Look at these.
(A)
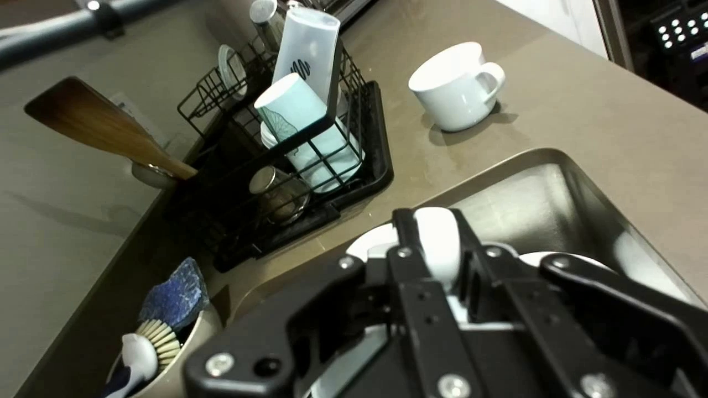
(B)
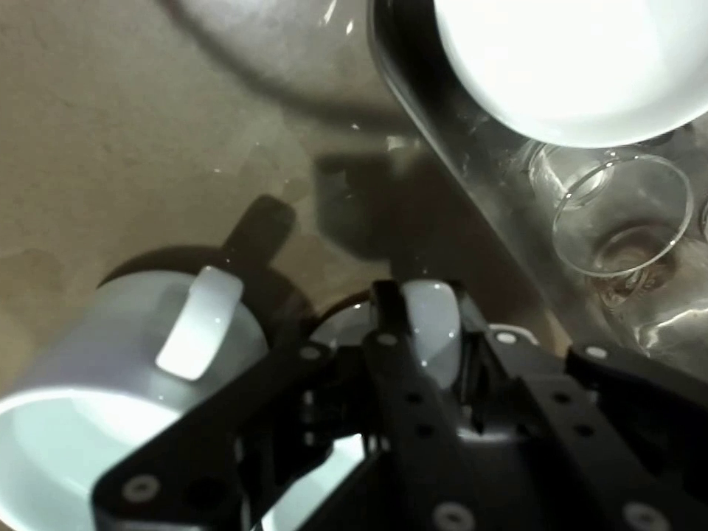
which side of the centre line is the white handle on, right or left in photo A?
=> Right.
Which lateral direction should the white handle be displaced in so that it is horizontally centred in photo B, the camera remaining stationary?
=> Right.
